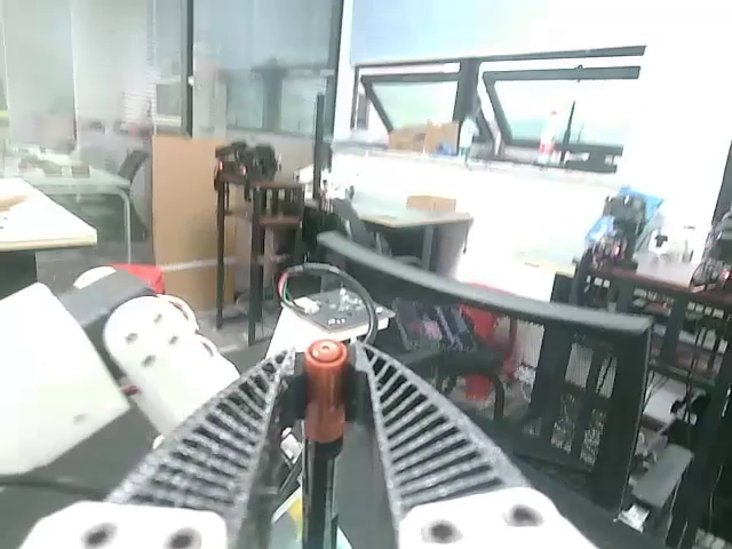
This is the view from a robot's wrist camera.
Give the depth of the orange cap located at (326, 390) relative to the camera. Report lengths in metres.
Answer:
0.12 meters
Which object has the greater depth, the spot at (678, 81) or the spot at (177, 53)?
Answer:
the spot at (177, 53)
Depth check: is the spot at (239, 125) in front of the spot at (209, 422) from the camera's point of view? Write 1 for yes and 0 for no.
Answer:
0
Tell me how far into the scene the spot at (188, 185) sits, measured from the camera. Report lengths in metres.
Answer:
2.66 meters
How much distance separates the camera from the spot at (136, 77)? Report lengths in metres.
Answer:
2.81 meters
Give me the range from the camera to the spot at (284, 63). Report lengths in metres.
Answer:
3.32 meters
